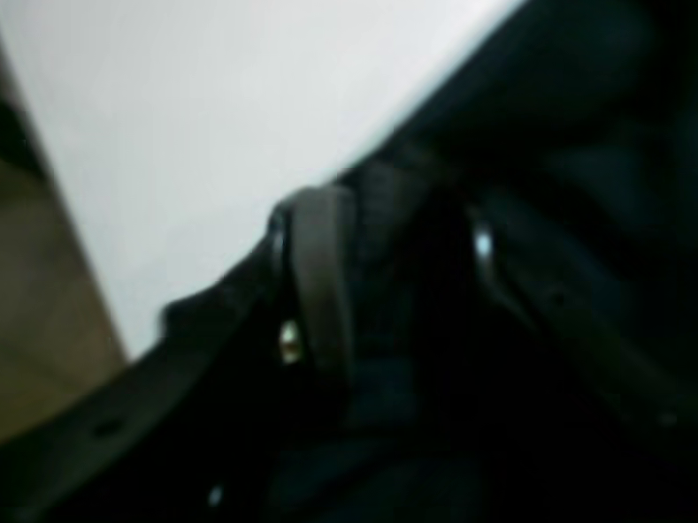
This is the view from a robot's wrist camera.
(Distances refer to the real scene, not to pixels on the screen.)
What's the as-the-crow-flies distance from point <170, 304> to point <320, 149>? 0.069 metres
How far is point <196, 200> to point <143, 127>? 0.034 metres
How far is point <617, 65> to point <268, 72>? 0.114 metres
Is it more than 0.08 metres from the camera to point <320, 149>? yes
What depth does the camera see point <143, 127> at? 0.174 metres
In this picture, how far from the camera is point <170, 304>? 0.160 metres
